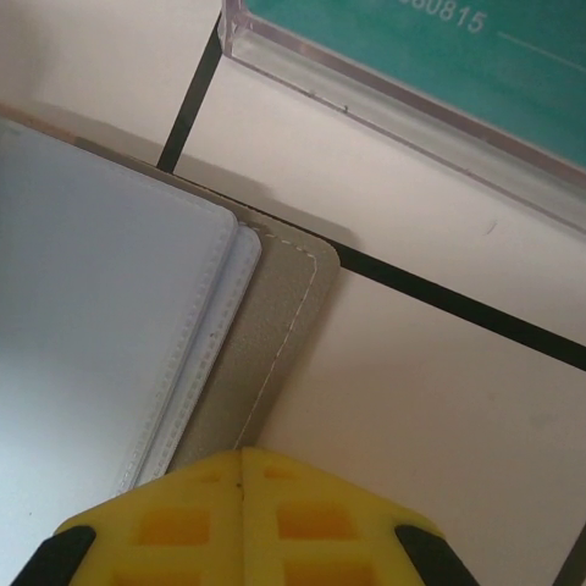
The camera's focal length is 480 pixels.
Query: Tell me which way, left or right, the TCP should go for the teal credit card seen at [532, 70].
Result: right
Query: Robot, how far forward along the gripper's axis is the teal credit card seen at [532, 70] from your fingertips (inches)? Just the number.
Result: 0.3
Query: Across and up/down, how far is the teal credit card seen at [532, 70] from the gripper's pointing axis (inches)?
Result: 1.6 right / 2.8 up
